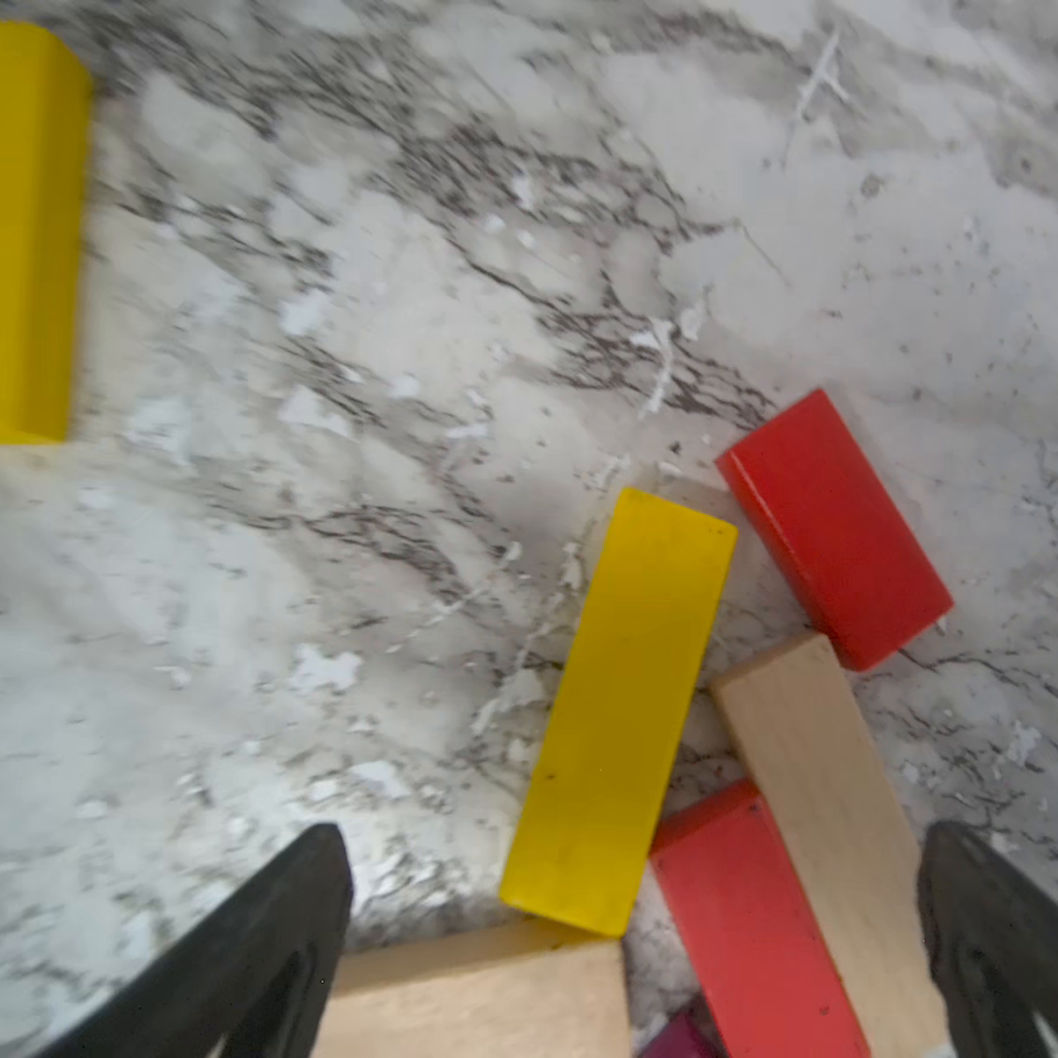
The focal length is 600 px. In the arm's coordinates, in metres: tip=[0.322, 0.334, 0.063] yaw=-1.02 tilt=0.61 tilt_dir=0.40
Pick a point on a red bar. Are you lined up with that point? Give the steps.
Red bar: pixel (751, 927)
Spot straight below the gripper: (603, 791)
Offset right in the image ≈ 0.034 m
Offset up in the image ≈ -0.028 m
Image right, in the arm's axes = (cos(yaw), sin(yaw)) = (cos(-1.02), sin(-1.02)) = (0.523, -0.852)
Image up, in the arm's axes = (-sin(yaw), cos(yaw)) = (0.852, 0.523)
Move = offset right × image right + offset up × image up = 0.034 × (0.523, -0.852) + (-0.028) × (0.852, 0.523) = (-0.006, -0.044) m
Goal = tip + move = (0.322, 0.334) + (-0.006, -0.044) = (0.316, 0.290) m
Distance to move = √((-0.006)² + (-0.044)²) = 0.044 m
Lined up (within 0.02 m)? 0.044 ≥ 0.02, so no
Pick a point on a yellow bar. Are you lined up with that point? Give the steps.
Yellow bar: pixel (618, 709)
Spot straight below the gripper: (603, 791)
Offset right in the image ≈ 0.003 m
Offset up in the image ≈ 0.017 m
Image right, in the arm's axes = (cos(yaw), sin(yaw)) = (cos(-1.02), sin(-1.02)) = (0.523, -0.852)
Image up, in the arm's axes = (-sin(yaw), cos(yaw)) = (0.852, 0.523)
Move = offset right × image right + offset up × image up = 0.003 × (0.523, -0.852) + 0.017 × (0.852, 0.523) = (0.016, 0.006) m
Goal = tip + move = (0.322, 0.334) + (0.016, 0.006) = (0.338, 0.340) m
Distance to move = √(0.016² + 0.006²) = 0.017 m
Lined up (within 0.02 m)? 0.017 < 0.02, so yes
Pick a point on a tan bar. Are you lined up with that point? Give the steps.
Tan bar: pixel (820, 807)
Spot straight below the gripper: (603, 791)
Offset right in the image ≈ 0.050 m
Offset up in the image ≈ -0.004 m
Image right, in the arm's axes = (cos(yaw), sin(yaw)) = (cos(-1.02), sin(-1.02)) = (0.523, -0.852)
Image up, in the arm's axes = (-sin(yaw), cos(yaw)) = (0.852, 0.523)
Move = offset right × image right + offset up × image up = 0.050 × (0.523, -0.852) + (-0.004) × (0.852, 0.523) = (0.023, -0.045) m
Goal = tip + move = (0.322, 0.334) + (0.023, -0.045) = (0.345, 0.289) m
Distance to move = √(0.023² + (-0.045)²) = 0.051 m
Lined up (within 0.02 m)? 0.051 ≥ 0.02, so no
